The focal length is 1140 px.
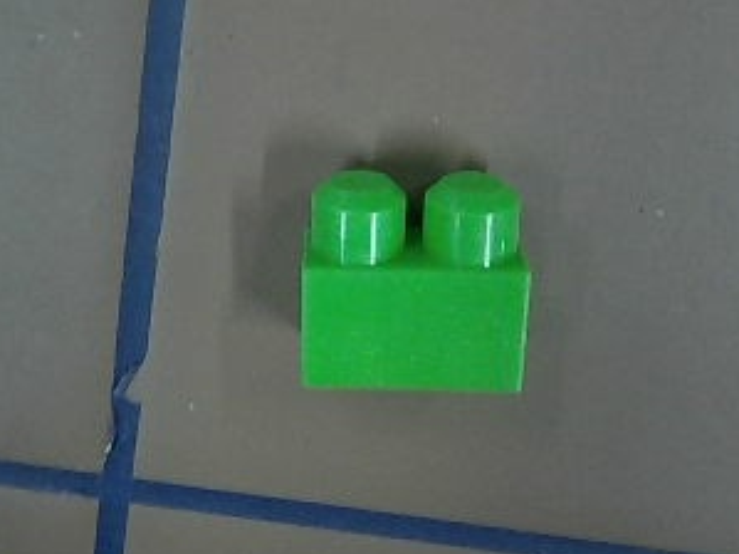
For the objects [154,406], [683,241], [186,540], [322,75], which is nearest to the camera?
[322,75]

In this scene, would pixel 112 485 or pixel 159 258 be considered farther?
pixel 112 485

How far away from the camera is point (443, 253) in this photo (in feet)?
1.041

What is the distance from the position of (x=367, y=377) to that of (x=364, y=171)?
58 mm

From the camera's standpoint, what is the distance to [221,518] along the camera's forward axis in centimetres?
39.1

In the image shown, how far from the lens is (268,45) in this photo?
317mm

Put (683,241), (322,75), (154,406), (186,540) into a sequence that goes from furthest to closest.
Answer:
(186,540), (154,406), (683,241), (322,75)

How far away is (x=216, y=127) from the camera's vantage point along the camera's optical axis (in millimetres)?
328

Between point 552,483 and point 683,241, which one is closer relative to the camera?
point 683,241

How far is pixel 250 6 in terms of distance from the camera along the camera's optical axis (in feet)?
1.023

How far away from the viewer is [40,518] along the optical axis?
391mm

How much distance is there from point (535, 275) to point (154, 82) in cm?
12.7

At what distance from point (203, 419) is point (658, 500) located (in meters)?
0.151

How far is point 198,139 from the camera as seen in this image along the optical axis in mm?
329

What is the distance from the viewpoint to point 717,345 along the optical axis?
1.185 ft

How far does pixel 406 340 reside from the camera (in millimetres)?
323

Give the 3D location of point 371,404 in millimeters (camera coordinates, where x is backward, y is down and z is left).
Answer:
(-370, 40, -1)

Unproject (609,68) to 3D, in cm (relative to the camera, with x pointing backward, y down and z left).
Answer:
(-32.1, -5.9, -6.7)

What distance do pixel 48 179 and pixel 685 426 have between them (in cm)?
21.4

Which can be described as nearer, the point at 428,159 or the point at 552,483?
the point at 428,159

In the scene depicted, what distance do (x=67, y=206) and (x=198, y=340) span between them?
5.9 centimetres

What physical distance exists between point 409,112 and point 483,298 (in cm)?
5.7

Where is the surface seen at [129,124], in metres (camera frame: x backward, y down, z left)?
(-0.327, -0.044, 0.070)
